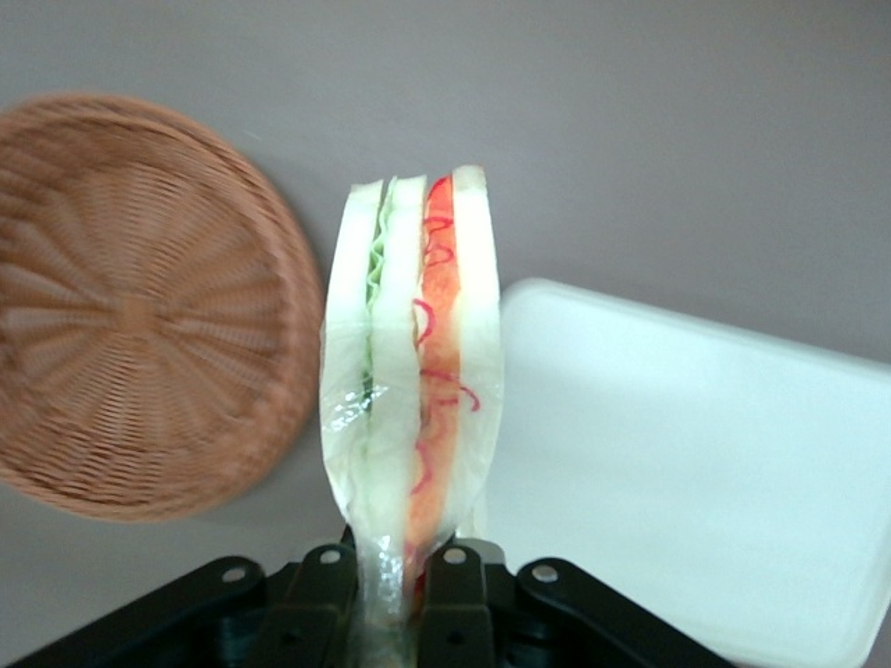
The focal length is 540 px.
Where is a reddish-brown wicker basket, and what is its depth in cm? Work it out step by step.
Location: (125, 322)
Edges: (161, 109), (161, 519)
Size in pixels = 519 - 109 = 410 px
Real size ≈ 28.2 cm
Distance = focal length · real size / size in pixels = 540 · 28.2 / 410 = 37.1 cm
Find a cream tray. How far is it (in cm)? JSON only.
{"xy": [696, 447], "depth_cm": 42.9}
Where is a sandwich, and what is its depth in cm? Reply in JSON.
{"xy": [414, 402], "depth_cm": 12.8}
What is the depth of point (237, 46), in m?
0.387
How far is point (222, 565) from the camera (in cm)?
10.9
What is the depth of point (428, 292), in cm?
14.1
